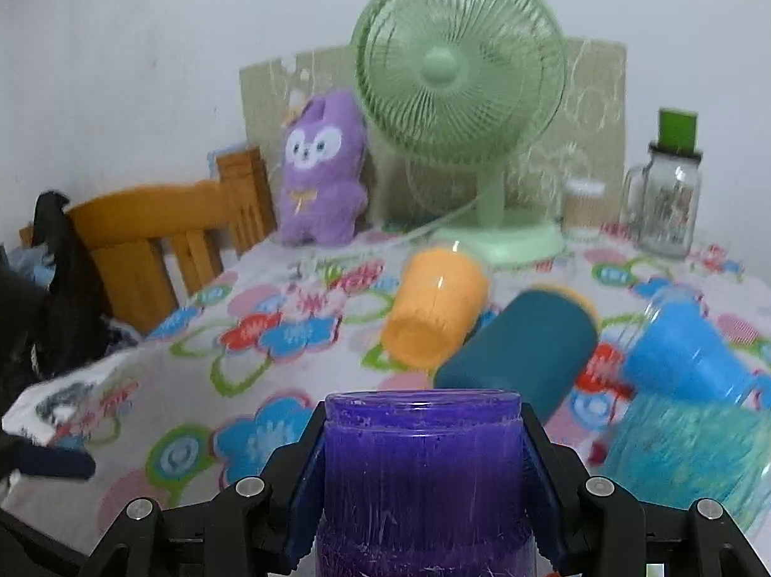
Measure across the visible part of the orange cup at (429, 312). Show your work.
True span ≈ 9.2 cm
Edge pixels: (401, 362), (464, 252)
Apparent span = √((464 - 401)² + (362 - 252)²) = 127 px
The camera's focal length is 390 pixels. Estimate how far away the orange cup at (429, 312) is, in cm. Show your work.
Depth = focal length × true span / apparent span = 390 × 9.2 / 127 = 28.3 cm
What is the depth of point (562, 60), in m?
0.276
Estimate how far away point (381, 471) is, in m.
0.078
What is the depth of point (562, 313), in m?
0.225
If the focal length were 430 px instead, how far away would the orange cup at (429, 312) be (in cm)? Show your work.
Depth = focal length × true span / apparent span = 430 × 9.2 / 127 = 31.1 cm
